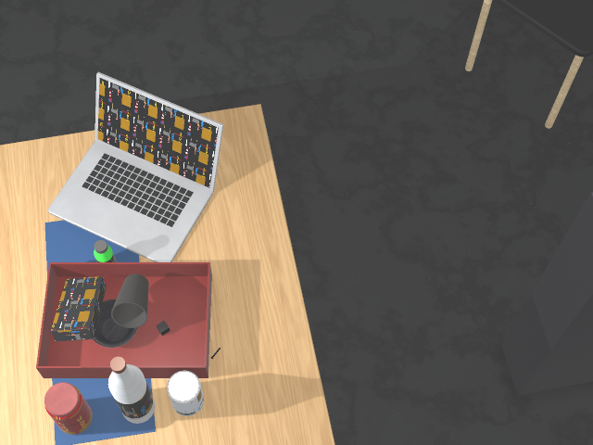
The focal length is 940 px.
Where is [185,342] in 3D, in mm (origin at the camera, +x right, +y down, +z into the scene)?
(-261, 282, 2213)

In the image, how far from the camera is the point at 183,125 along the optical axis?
7.534 ft

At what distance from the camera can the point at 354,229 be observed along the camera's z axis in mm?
3306

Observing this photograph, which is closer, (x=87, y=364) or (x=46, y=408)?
(x=46, y=408)

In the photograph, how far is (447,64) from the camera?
143.35 inches

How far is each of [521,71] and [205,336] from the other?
1970mm

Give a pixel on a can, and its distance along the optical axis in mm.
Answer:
(185, 393), 2047 mm

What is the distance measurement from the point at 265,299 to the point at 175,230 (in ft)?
0.95

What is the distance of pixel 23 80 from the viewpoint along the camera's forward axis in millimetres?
3584

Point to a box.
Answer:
(79, 309)

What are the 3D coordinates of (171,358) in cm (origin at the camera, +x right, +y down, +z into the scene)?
(-29.1, 31.7, 219.5)

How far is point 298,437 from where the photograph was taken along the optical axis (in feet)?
6.95

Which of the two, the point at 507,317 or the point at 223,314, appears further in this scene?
the point at 507,317

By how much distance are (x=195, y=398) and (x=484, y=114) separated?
1923 mm

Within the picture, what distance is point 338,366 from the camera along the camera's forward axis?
3073 mm

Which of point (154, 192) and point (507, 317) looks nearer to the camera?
point (154, 192)

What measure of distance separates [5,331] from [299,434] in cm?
73.8

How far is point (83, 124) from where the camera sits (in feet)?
11.46

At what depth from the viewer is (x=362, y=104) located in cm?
355.1
